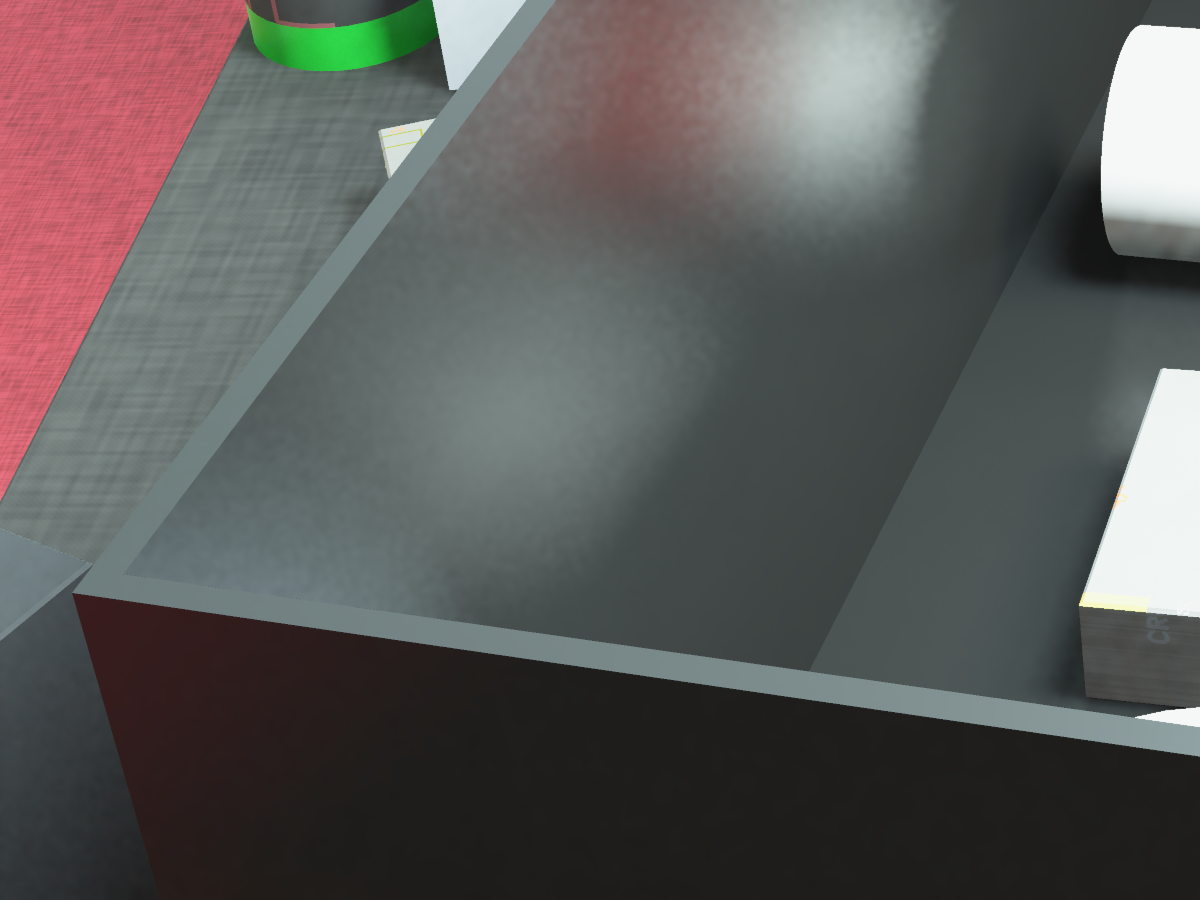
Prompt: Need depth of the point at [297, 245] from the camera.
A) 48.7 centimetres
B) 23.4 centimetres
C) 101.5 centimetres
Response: C

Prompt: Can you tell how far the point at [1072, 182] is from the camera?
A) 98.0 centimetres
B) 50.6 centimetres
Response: A

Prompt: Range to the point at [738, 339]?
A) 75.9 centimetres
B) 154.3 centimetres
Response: A

